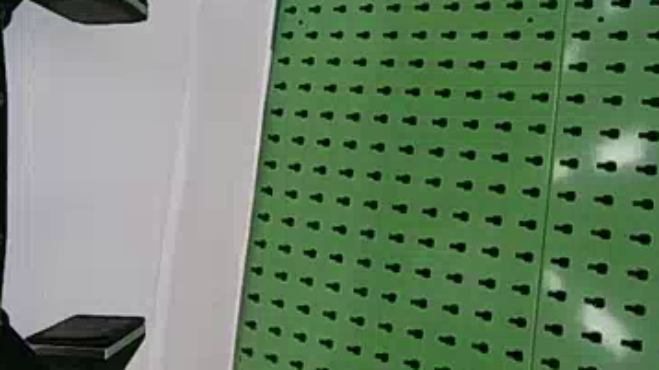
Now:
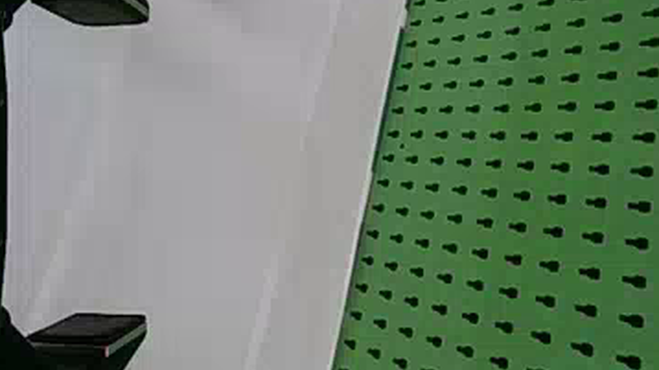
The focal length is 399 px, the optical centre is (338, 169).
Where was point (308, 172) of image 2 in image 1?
[209, 42]
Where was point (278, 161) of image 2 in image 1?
[177, 25]
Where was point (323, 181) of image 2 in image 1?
[224, 54]
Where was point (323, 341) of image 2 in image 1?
[238, 217]
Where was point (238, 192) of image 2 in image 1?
[136, 56]
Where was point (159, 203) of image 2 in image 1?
[45, 59]
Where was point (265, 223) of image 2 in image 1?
[170, 94]
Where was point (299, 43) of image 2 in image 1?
out of view
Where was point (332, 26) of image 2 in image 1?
out of view
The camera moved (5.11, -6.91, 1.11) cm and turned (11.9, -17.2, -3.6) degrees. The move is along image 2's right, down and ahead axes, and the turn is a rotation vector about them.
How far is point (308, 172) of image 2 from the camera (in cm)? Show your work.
In image 1: (209, 42)
Lens distortion: small
Corrected for the turn = (209, 42) rotated by (-11.9, 17.2, 3.6) degrees = (341, 129)
Disparity in y = 129 - 172 = -43 px
Pixels from centre = 129 - 169 = -40 px
Depth = (focal length · move down - pixels from centre · move ahead) / disparity = (399 · (-6.91) - (-40) · 1.11) / (-43) = (-2757.09 - (-44.4)) / (-43) = -2712.69 / (-43) = 63.1 cm
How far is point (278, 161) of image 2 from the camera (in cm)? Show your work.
In image 1: (177, 25)
Lens distortion: small
Corrected for the turn = (177, 25) rotated by (-11.9, 17.2, 3.6) degrees = (315, 115)
Disparity in y = 115 - 161 = -46 px
Pixels from centre = 115 - 169 = -54 px
Depth = (focal length · move down - pixels from centre · move ahead) / disparity = (399 · (-6.91) - (-54) · 1.11) / (-46) = (-2757.09 - (-59.94)) / (-46) = -2697.15 / (-46) = 58.6 cm
